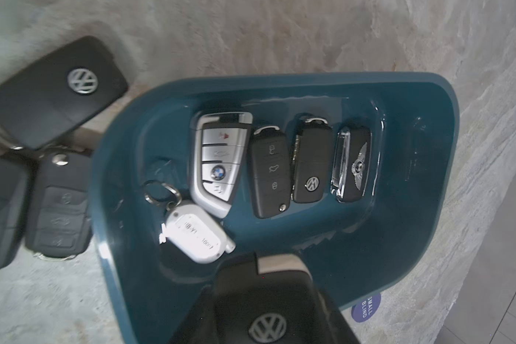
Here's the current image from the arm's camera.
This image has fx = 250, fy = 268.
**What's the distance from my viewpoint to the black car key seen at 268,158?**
Roughly 0.180m

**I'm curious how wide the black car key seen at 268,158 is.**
Roughly 0.030m

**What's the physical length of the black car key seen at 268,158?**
Roughly 0.066m

